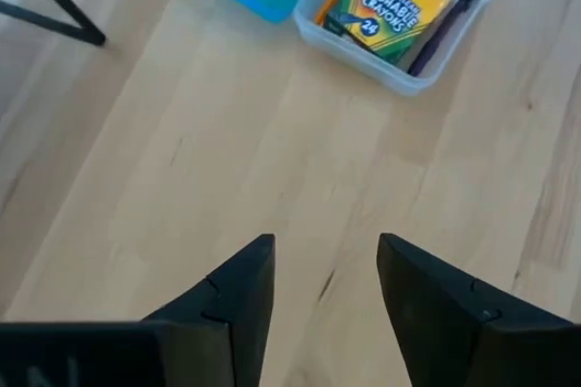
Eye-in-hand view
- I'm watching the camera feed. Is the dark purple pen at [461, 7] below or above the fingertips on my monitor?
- above
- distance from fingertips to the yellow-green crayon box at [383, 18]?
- 9.9 inches
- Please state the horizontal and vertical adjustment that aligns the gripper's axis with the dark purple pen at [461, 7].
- 5.3 inches to the right and 4.0 inches up
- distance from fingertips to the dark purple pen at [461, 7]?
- 11.7 inches
